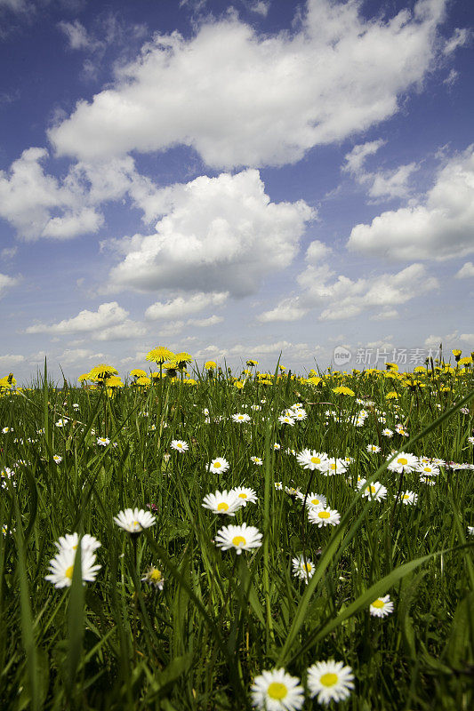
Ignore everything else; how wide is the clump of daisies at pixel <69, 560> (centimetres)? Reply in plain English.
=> Side to side, the width of the clump of daisies at pixel <69, 560> is about 2.7 cm.
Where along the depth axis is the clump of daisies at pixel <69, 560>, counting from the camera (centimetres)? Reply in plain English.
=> The camera depth at the clump of daisies at pixel <69, 560> is 23.7 cm.
